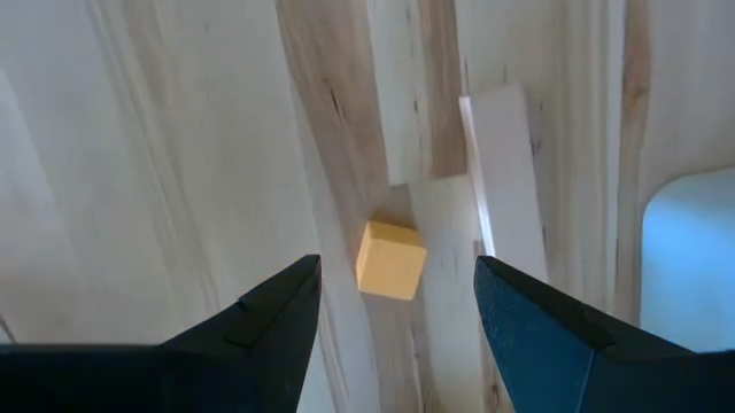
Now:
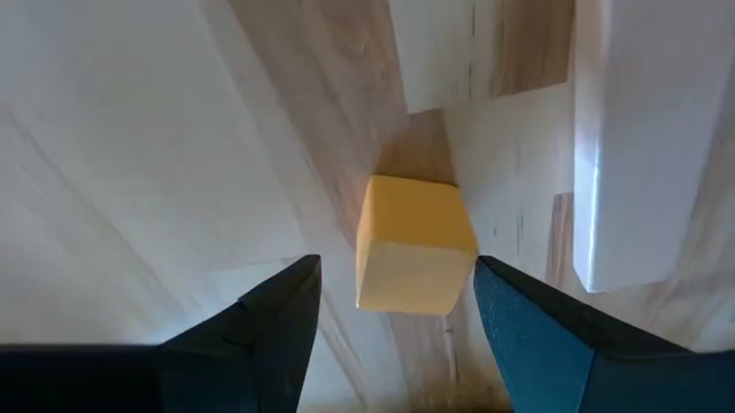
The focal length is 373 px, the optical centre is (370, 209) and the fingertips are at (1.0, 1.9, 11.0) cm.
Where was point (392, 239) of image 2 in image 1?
[382, 237]
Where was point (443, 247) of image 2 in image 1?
[411, 245]
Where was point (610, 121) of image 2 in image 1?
[490, 185]
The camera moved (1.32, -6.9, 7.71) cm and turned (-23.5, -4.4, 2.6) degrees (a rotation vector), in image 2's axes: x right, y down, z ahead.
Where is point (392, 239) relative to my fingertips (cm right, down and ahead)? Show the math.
In image 1: (382, 237)
Lens distortion: small
Without the rotation = (382, 237) rotated by (23.5, 4.4, -2.6) degrees = (410, 77)
Disparity in y = 77 − 239 = -162 px
Pixels from centre = 77 − 209 = -132 px
Depth = (focal length × move down − pixels from centre × move ahead) ÷ disparity = (373 × (-6.9) − (-132) × 7.71) ÷ (-162) = (-2573.7 − (-1017.72)) ÷ (-162) = -1555.98 ÷ (-162) = 9.6 cm
Right of the camera = (x − centre x) × depth ÷ focal length = (392 − 370) × 9.6 ÷ 373 = 0.6 cm
Down from the camera = (y − centre y) × depth ÷ focal length = (239 − 209) × 9.6 ÷ 373 = 0.8 cm
Offset = (right, down, depth) − fingertips = (0.6, 0.8, 9.6) − (1.0, 1.9, 11.0) = (-0.4, -1.1, -1.4) cm
Between the fingers? maybe
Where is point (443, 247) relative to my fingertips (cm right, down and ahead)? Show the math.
In image 1: (411, 245)
Lens distortion: small
Without the rotation = (411, 245) rotated by (23.5, 4.4, -2.6) degrees = (441, 85)
Disparity in y = 85 − 247 = -162 px
Pixels from centre = 85 − 209 = -124 px
Depth = (focal length × move down − pixels from centre × move ahead) ÷ disparity = (373 × (-6.9) − (-124) × 7.71) ÷ (-162) = (-2573.7 − (-956.04)) ÷ (-162) = -1617.66 ÷ (-162) = 10.0 cm
Right of the camera = (x − centre x) × depth ÷ focal length = (443 − 370) × 10.0 ÷ 373 = 2.0 cm
Down from the camera = (y − centre y) × depth ÷ focal length = (247 − 209) × 10.0 ÷ 373 = 1.0 cm
Offset = (right, down, depth) − fingertips = (2.0, 1.0, 10.0) − (1.0, 1.9, 11.0) = (1.0, -0.9, -1.0) cm
Between the fingers? maybe
